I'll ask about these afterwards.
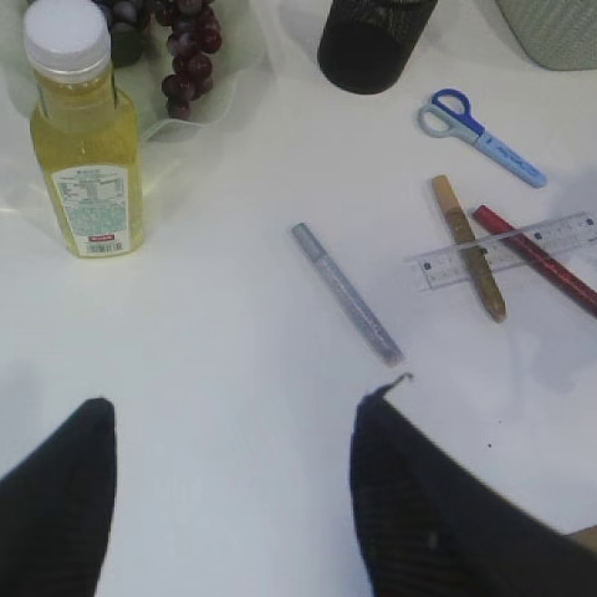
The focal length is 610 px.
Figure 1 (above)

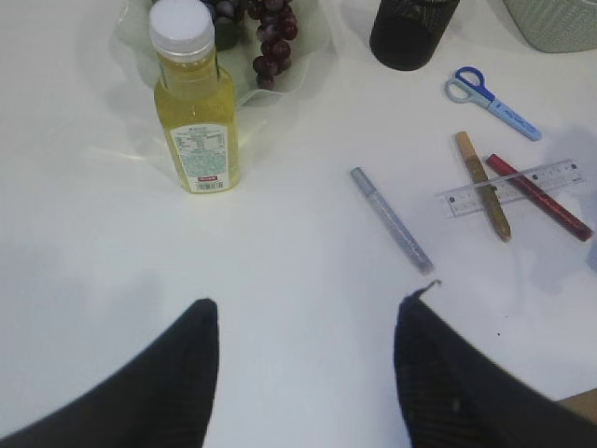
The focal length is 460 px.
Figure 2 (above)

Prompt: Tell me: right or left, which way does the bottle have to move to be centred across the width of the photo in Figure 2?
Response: Right

